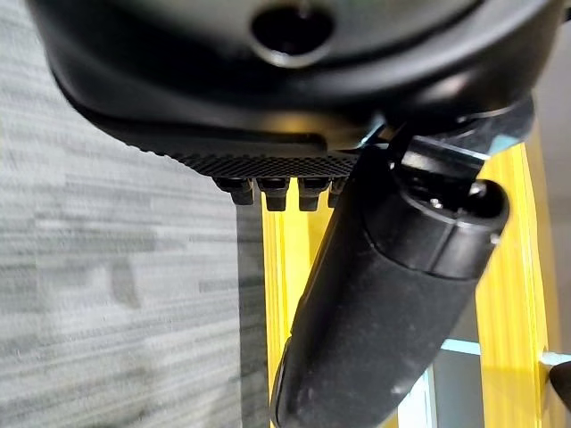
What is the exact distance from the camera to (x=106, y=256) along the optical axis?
547 millimetres

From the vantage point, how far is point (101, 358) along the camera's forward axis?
0.529 m

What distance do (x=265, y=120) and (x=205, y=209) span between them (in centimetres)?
68.0

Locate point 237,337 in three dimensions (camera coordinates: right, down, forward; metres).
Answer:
(-0.169, 0.308, 0.737)

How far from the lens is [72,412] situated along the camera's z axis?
49.1cm

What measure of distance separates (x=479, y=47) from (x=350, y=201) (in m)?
0.040

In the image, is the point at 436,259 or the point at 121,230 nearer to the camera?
the point at 436,259

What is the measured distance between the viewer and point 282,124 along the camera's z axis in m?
0.062

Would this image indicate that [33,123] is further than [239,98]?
Yes

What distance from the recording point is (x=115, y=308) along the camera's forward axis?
55.2cm

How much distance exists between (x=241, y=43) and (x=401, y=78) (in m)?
0.031

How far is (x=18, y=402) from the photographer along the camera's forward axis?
440 millimetres

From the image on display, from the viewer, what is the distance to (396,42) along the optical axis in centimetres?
4.8

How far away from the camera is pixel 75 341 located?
50.3 centimetres

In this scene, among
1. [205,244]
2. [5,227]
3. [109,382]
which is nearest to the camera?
[5,227]

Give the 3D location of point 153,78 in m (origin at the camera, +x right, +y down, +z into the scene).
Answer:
(-0.029, -0.029, 0.053)

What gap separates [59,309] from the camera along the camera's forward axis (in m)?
0.491

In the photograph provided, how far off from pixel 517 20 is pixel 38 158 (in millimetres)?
689

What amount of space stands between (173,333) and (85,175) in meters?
0.383

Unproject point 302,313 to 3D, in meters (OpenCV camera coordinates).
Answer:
(0.001, 0.030, 0.093)

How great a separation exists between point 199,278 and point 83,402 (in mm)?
308

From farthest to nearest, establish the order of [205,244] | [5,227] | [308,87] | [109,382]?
1. [205,244]
2. [109,382]
3. [5,227]
4. [308,87]
